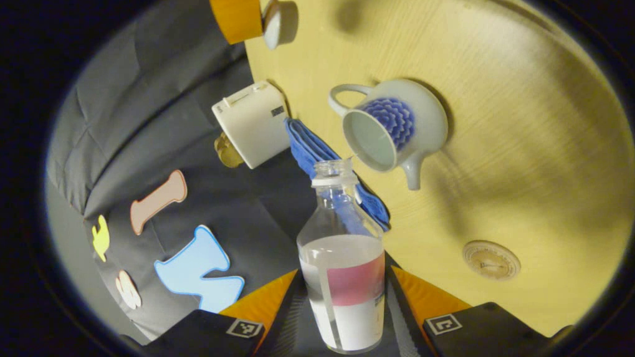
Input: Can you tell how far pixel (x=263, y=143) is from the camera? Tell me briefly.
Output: In camera coordinates, pixel (x=263, y=143) has a depth of 54.7 centimetres.
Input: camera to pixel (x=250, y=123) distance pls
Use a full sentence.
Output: The estimated depth of pixel (x=250, y=123) from the camera is 46.8 centimetres.
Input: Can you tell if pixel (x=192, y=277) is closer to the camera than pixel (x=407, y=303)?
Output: No
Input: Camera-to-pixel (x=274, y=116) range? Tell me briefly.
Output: The camera's distance to pixel (x=274, y=116) comes out to 49.6 centimetres.
